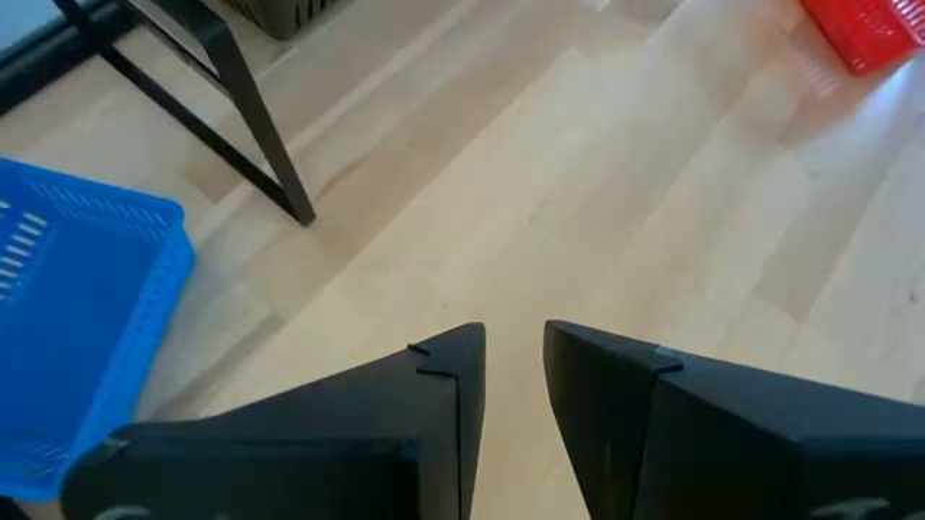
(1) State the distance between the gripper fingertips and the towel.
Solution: towel not found
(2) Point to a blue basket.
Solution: (72, 332)
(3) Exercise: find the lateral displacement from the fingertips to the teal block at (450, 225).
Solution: not in view
